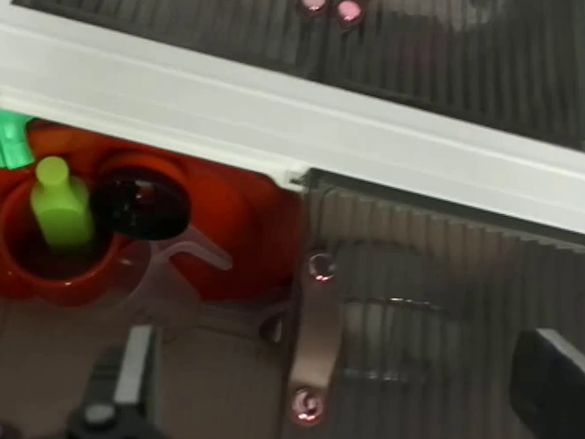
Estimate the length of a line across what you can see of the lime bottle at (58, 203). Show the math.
True span ≈ 4.2 cm
Edges: (31, 208), (88, 199)
Span in pixels = √((88 - 31)² + (208 - 199)²) = 58 px
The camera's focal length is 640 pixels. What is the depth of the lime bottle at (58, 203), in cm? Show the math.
Depth = focal length · true span / span in pixels = 640 · 4.2 / 58 = 46.3 cm
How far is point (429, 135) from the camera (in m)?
0.406
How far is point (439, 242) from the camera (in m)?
0.381
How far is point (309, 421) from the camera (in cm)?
32.1
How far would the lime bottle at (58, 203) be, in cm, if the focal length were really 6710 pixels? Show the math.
Depth = focal length · true span / span in pixels = 6710 · 4.2 / 58 = 485.9 cm
